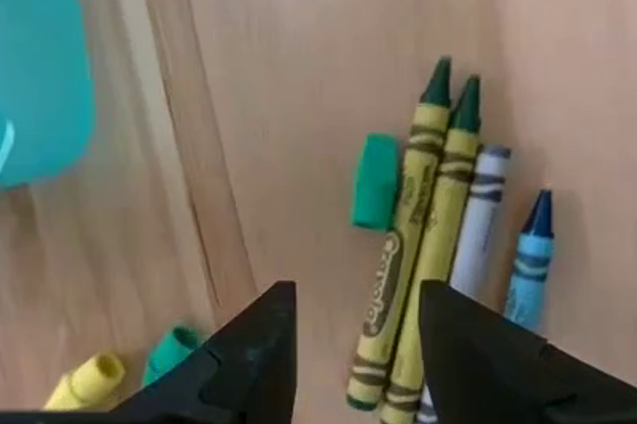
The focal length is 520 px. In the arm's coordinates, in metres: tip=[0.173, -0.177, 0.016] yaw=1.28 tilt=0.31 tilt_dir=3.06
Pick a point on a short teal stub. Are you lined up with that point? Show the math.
Short teal stub: pixel (375, 180)
Spot straight below the gripper: (361, 283)
Error right in the picture ~ 0.003 m
Error up in the picture ~ 0.027 m
Picture right, in the arm's axes = (cos(yaw), sin(yaw)) = (cos(1.28), sin(1.28)) = (0.287, 0.958)
Picture up, in the arm's axes = (-sin(yaw), cos(yaw)) = (-0.958, 0.287)
Move = error right * picture right + error up * picture up = 0.003 * (0.287, 0.958) + 0.027 * (-0.958, 0.287) = (-0.025, 0.011) m
Goal = tip + move = (0.173, -0.177) + (-0.025, 0.011) = (0.148, -0.166) m
Length of the move = sqrt((-0.025)**2 + 0.011**2) = 0.027 m
Lined up (within 0.02 m)? 0.027 >= 0.02, so no
